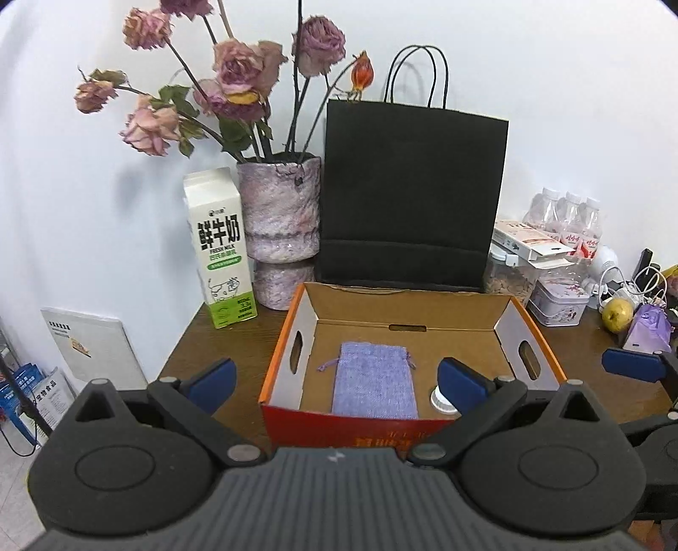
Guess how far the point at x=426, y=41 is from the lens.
38.8 cm
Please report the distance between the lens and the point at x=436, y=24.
36.9 cm
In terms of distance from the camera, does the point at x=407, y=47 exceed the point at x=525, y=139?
No
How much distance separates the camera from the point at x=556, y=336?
45.5 cm
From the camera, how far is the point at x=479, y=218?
41.5 cm
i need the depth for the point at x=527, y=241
42.8 cm
